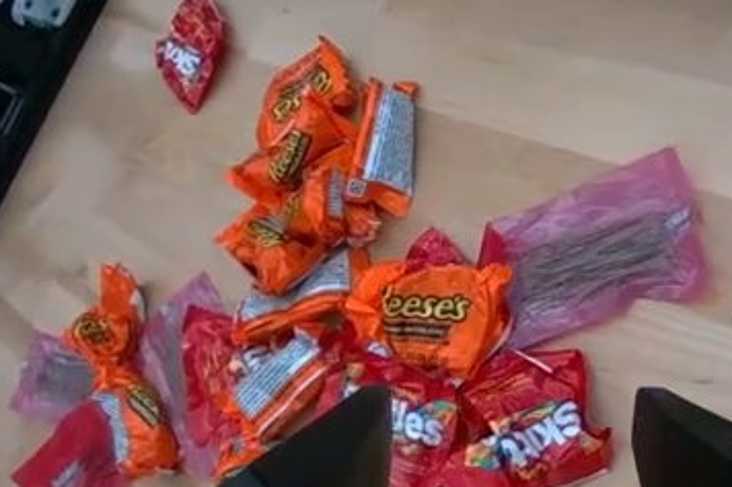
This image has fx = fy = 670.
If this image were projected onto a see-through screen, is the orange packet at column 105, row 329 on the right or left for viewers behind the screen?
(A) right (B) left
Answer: A
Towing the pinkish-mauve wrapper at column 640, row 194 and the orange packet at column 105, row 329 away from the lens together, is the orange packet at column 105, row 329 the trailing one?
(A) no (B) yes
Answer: A
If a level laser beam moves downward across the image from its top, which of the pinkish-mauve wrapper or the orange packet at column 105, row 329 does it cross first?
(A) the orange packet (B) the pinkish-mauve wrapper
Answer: B
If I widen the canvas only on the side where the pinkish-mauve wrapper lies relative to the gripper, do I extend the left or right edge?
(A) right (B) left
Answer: A
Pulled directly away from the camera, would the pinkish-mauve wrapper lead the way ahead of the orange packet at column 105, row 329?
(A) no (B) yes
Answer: A
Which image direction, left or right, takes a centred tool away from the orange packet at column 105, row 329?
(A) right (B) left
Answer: A
